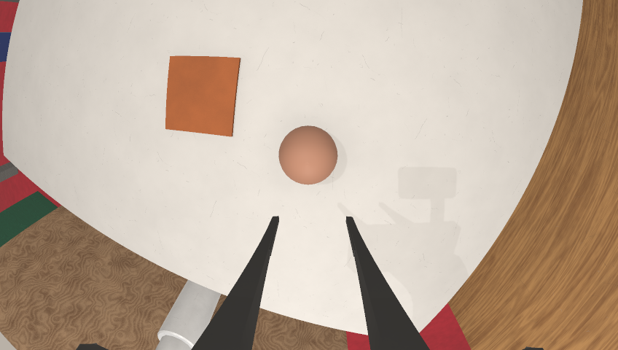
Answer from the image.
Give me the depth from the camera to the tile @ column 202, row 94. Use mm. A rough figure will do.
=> approx. 254 mm
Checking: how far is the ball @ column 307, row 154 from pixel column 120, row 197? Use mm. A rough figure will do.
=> approx. 288 mm
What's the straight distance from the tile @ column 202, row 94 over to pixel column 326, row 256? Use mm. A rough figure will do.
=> approx. 245 mm
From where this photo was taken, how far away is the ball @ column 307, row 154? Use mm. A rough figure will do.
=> approx. 220 mm
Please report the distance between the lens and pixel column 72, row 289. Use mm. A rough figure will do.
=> approx. 384 mm
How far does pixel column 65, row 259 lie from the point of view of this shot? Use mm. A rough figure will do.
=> approx. 436 mm
